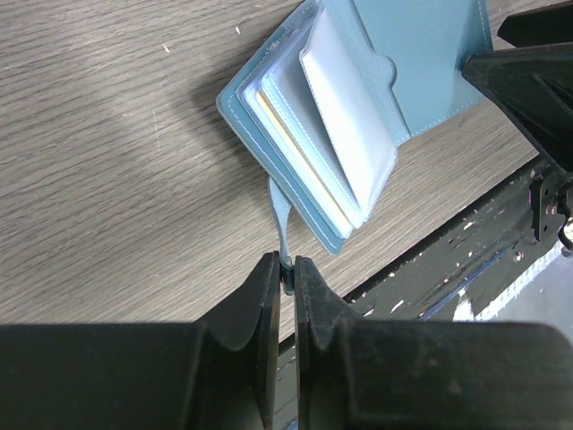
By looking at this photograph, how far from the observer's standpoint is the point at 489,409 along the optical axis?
0.096ft

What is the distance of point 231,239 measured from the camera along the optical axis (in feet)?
0.67

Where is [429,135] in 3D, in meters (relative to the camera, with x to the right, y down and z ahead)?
(0.098, -0.054, 0.264)

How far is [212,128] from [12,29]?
81 mm

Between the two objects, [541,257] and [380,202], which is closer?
[380,202]

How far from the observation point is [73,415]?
29mm

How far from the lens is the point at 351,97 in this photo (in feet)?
0.60

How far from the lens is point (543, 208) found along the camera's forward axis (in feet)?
1.18

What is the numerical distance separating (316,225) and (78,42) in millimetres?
126

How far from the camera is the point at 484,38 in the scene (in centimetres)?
19.9

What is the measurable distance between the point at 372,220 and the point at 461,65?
0.10 m

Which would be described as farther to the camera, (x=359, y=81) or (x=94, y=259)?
(x=359, y=81)

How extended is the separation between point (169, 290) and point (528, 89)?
0.20 meters

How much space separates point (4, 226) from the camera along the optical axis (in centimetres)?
14.9

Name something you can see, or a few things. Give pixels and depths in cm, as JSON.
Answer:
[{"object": "card holder", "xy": [333, 107], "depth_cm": 17.4}, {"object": "credit cards", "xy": [312, 163], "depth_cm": 18.2}]

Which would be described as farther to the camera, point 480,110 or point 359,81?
point 480,110

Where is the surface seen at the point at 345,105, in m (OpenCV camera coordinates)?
(0.027, -0.051, 0.179)

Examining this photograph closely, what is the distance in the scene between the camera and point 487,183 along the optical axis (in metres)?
0.32
